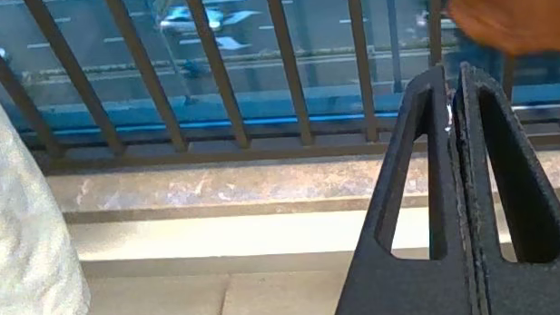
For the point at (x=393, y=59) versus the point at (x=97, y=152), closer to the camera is the point at (x=393, y=59).
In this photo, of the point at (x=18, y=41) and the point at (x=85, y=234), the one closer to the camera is the point at (x=18, y=41).
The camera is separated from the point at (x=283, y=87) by 1168 millimetres.
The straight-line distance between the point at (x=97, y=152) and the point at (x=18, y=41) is 289 millimetres.
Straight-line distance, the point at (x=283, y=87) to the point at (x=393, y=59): 226 millimetres.
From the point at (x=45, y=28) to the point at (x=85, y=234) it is 492 millimetres.
